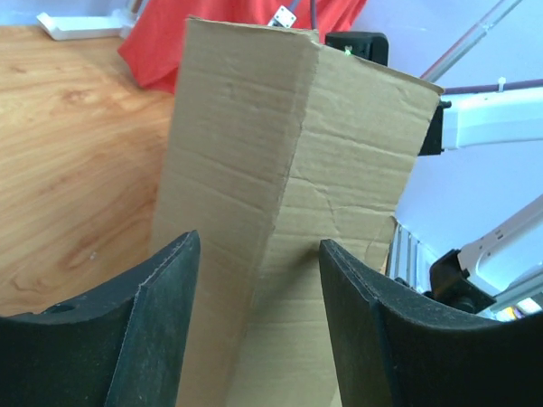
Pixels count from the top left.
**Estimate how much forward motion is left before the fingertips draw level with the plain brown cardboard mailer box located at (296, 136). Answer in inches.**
about 0.7 inches

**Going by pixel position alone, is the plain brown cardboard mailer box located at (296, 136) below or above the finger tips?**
above

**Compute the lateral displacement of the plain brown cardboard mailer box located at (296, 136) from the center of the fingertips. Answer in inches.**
0.5 inches to the right

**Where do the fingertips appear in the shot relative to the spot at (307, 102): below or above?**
below

